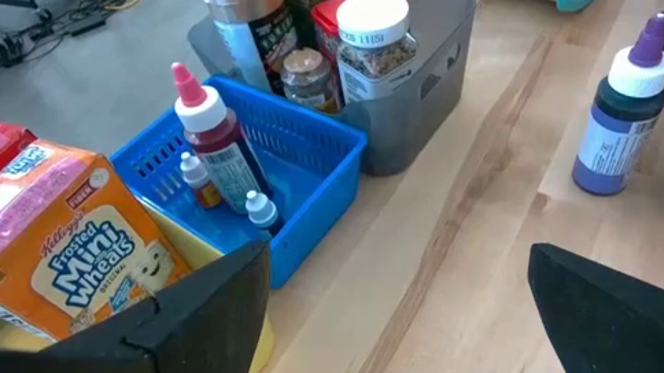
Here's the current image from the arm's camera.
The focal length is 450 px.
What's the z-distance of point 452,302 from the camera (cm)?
About 25.9 centimeters from the camera.

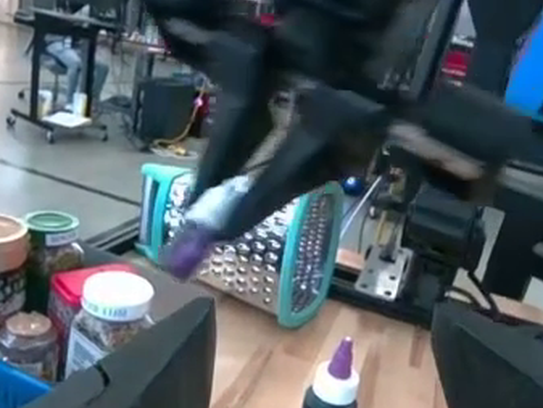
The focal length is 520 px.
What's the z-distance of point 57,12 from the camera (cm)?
About 383.1 centimeters from the camera.

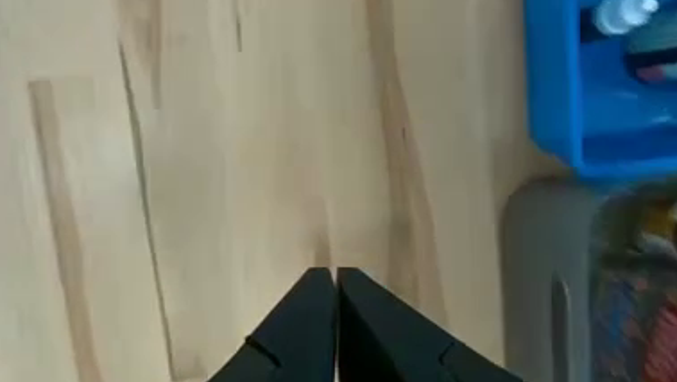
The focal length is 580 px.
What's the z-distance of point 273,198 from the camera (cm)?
About 28.5 centimeters from the camera.

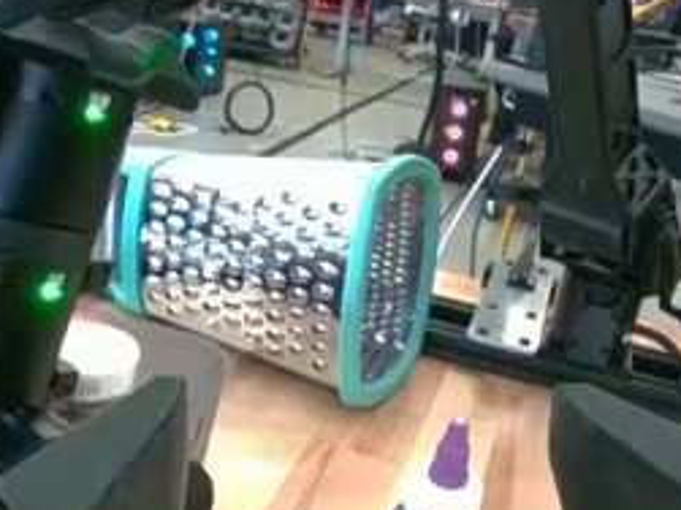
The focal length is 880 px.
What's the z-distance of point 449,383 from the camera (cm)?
About 60.8 centimeters from the camera.

